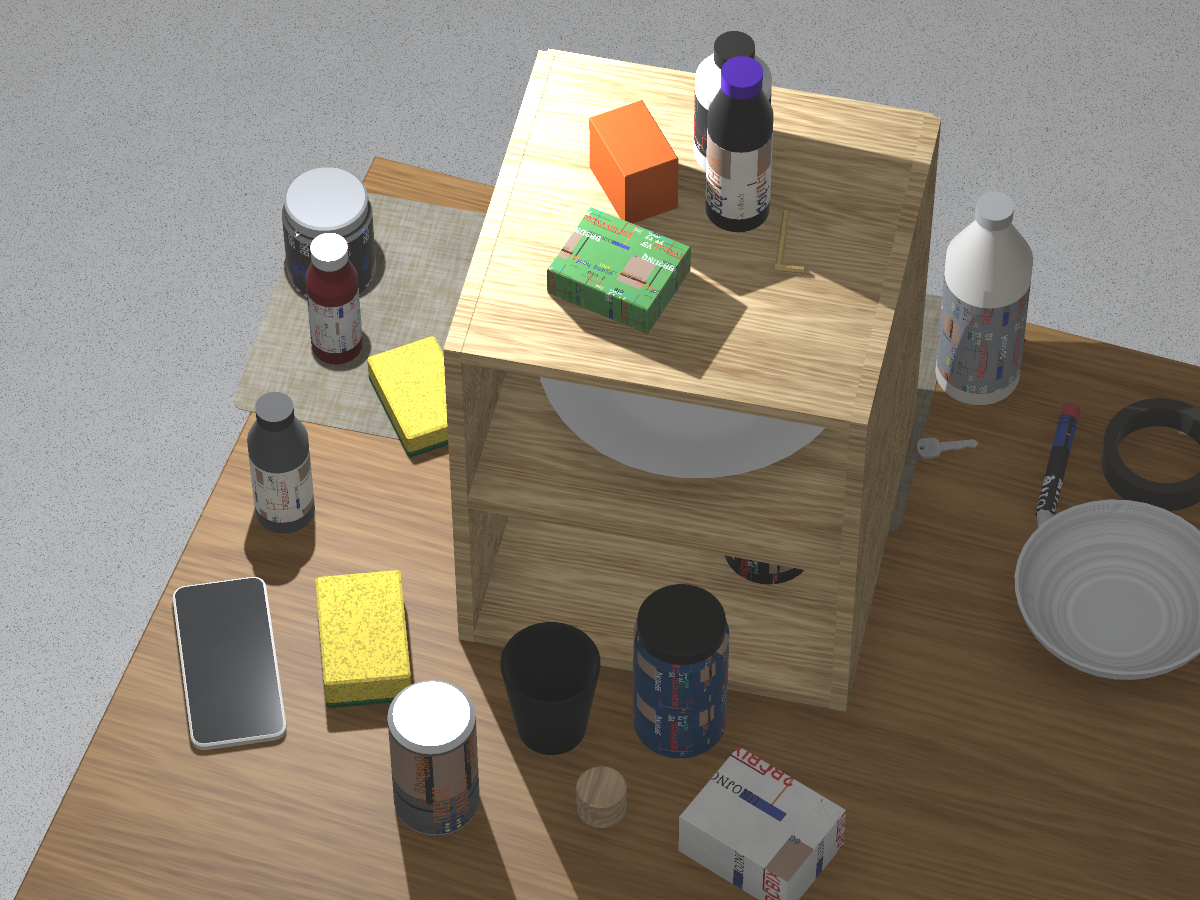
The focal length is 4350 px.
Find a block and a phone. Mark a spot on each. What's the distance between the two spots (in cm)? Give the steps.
Block: at (633, 162), depth ≈ 317.6 cm
Phone: at (229, 663), depth ≈ 341.6 cm
Gap in the image plane ≈ 49.2 cm
Depth gap = 341.6 − 317.6 = 24.0 cm
Straight-line distance = √(gap in the image plane² + depth gap²) = √(49.2² + 24.0²) = 54.7 cm
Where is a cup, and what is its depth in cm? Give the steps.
Location: (550, 684)
Opposite edges: (530, 748), (559, 623)
Apparent size = √((559 − 530)² + (748 − 623)²) = 128 px
Physical size ≈ 10.1 cm
Depth = focal length × physical size / apparent size = 4350 × 10.1 / 128 = 343.2 cm
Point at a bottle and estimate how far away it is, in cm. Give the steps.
Location: (739, 148)
Opposite edges: (707, 142), (771, 145)
Apparent size = √((771 − 707)² + (145 − 142)²) = 64 px
Physical size ≈ 4.6 cm
Depth = focal length × physical size / apparent size = 4350 × 4.6 / 64 = 312.7 cm
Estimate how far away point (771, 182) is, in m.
3.24
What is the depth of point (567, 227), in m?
3.21
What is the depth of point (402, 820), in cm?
333.0
